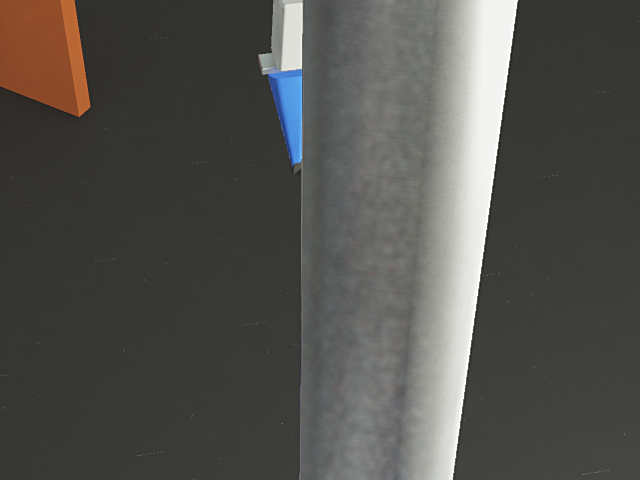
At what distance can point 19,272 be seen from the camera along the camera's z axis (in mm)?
2046

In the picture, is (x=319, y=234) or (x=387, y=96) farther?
(x=319, y=234)

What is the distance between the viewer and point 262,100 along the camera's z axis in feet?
7.88

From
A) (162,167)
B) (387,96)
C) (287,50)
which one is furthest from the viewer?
(162,167)

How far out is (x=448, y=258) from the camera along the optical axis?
42.9 centimetres

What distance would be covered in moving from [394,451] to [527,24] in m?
2.24

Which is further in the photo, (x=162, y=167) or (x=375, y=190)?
(x=162, y=167)

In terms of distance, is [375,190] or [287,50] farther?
[287,50]

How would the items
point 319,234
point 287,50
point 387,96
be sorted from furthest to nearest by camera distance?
point 287,50 → point 319,234 → point 387,96

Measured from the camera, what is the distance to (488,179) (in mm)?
428

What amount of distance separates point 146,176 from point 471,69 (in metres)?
1.89

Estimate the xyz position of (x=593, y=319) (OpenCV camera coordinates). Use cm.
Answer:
(46.4, 13.5, 199.3)

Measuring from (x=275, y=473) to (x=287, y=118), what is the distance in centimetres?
98.8

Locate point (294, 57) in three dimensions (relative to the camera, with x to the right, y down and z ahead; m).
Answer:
(-0.018, -0.128, 0.822)

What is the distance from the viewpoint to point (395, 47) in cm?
36.8

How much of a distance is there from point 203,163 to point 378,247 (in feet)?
6.10

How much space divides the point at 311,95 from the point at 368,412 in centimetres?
14.2

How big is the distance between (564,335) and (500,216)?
0.30 m

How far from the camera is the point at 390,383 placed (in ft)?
1.52

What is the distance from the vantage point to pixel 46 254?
2078mm

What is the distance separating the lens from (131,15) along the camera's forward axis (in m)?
2.61

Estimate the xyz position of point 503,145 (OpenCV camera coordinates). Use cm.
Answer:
(36.2, -18.6, 231.4)

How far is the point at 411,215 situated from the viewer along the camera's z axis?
410 mm
